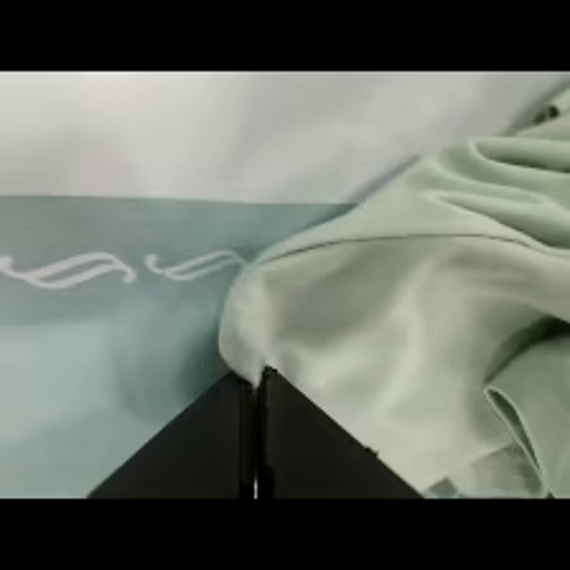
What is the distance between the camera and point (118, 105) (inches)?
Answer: roughly 5.5 inches
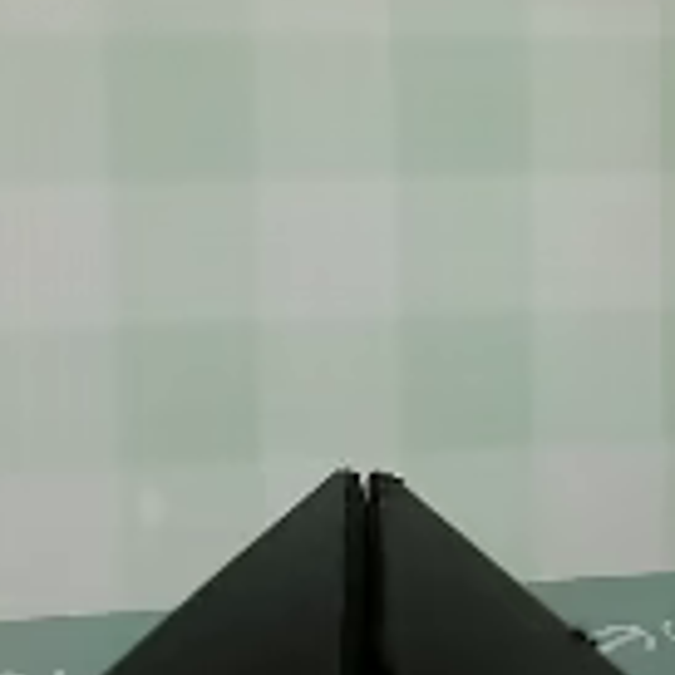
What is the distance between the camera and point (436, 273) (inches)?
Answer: roughly 12.8 inches
